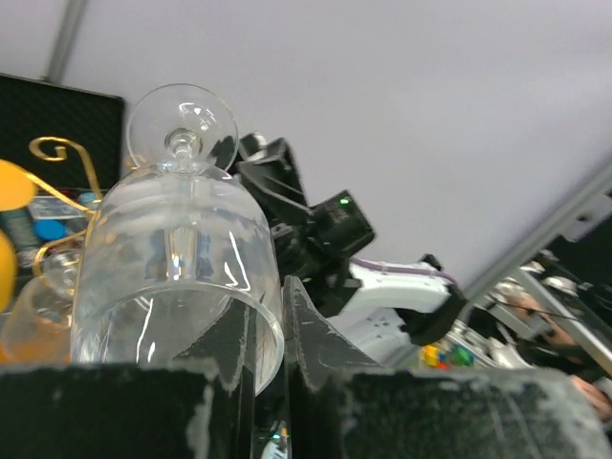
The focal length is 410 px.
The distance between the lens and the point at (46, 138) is 77.6 cm.
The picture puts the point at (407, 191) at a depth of 83.7 cm.
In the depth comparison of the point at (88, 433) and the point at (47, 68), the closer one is the point at (88, 433).
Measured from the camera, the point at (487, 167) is 78.9 cm away.
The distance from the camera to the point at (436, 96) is 75.8 cm.
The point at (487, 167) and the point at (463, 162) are 4.4 cm apart.
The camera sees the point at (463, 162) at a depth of 79.3 cm.
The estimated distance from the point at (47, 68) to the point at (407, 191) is 81.8 cm.
